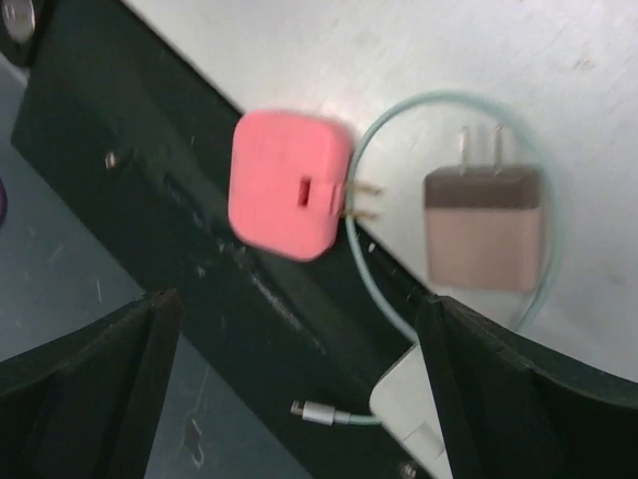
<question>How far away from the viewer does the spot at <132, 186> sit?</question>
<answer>28.3 centimeters</answer>
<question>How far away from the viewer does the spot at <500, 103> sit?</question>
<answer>18.7 centimeters</answer>
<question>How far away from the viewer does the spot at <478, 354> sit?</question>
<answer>10.1 centimeters</answer>
